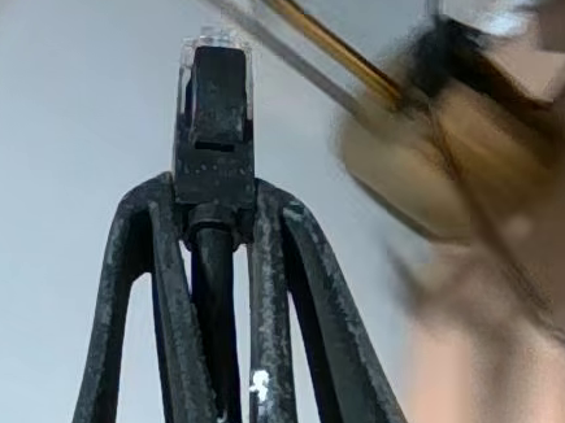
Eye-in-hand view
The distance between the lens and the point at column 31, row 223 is 45.8 cm.
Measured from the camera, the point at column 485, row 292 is 59.9 cm away.
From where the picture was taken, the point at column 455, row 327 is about 60.3 cm away.
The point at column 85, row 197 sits 48.9 cm from the camera.
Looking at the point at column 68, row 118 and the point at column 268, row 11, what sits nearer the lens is the point at column 68, row 118.
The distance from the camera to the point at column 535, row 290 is 56.3 cm.
